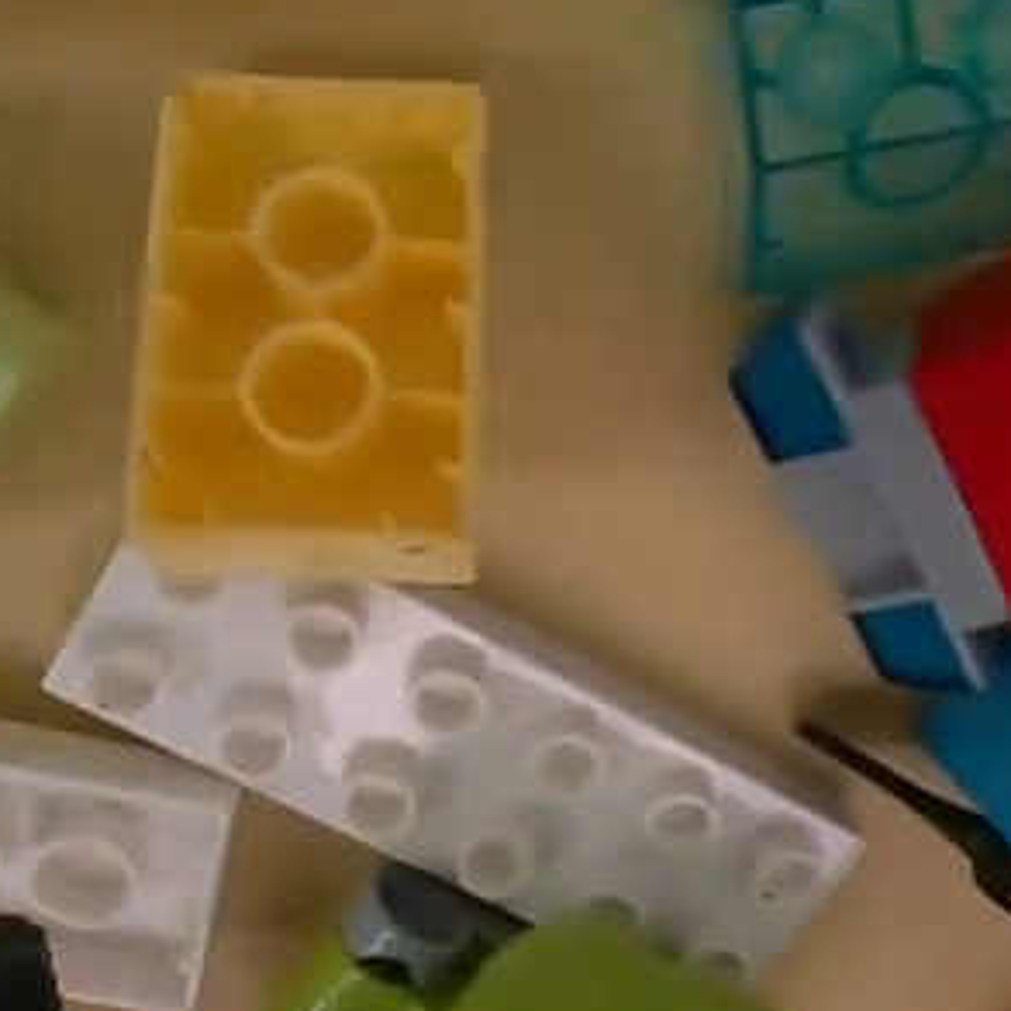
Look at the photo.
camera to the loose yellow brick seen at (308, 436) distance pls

Estimated at 5.1 inches.

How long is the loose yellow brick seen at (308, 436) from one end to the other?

2.0 inches, roughly.

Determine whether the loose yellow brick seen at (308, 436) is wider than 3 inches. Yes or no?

No

